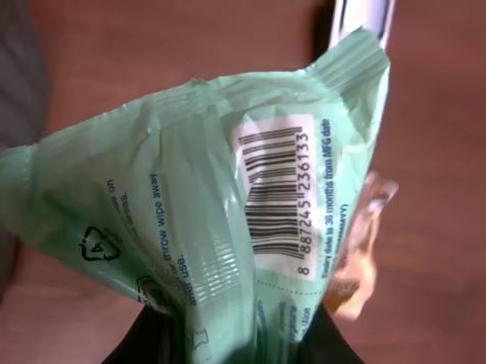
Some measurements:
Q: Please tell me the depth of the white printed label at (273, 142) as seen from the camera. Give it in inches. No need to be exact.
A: Its depth is about 3 inches.
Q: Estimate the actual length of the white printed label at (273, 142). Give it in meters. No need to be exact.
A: That's around 0.03 meters.
